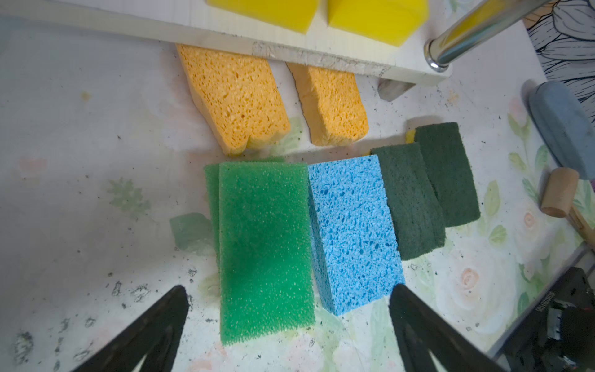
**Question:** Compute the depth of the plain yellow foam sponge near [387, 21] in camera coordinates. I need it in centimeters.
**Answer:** 15.9

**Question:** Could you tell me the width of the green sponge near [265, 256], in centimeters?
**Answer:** 6.6

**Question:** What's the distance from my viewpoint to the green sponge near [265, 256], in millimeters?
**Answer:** 151

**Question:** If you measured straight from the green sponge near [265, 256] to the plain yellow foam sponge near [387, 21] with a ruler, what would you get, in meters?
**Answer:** 0.189

